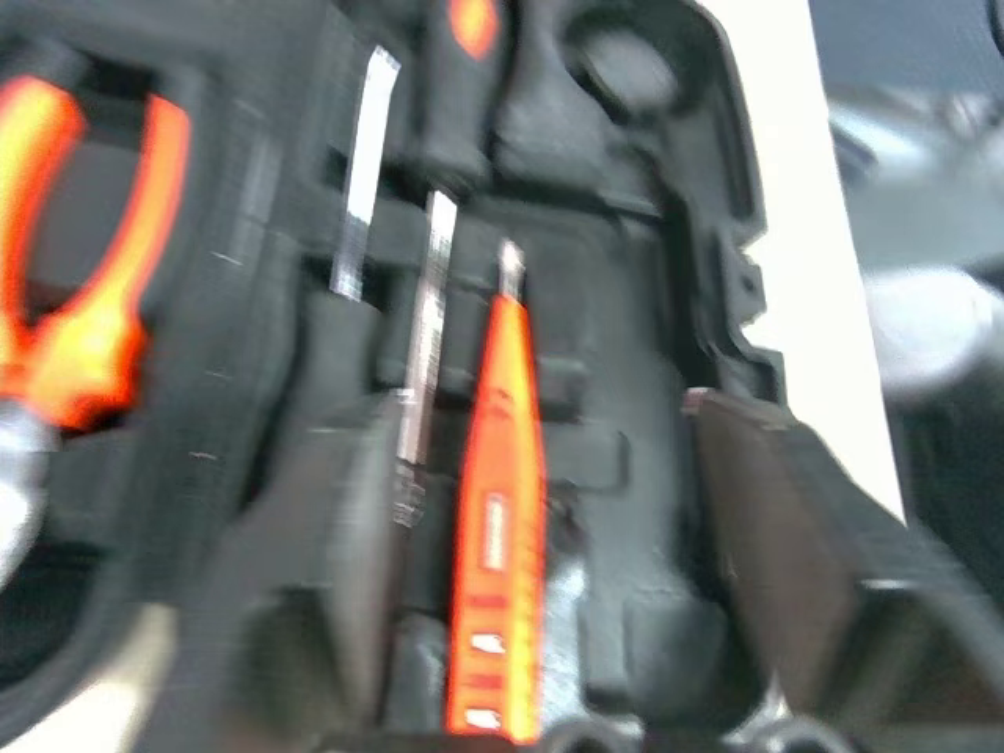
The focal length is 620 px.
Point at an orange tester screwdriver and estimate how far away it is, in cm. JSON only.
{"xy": [493, 686], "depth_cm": 12.9}
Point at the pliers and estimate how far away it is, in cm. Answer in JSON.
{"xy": [68, 369], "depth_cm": 13.0}
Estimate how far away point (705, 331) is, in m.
0.18
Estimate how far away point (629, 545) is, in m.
0.17
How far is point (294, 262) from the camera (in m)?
0.16
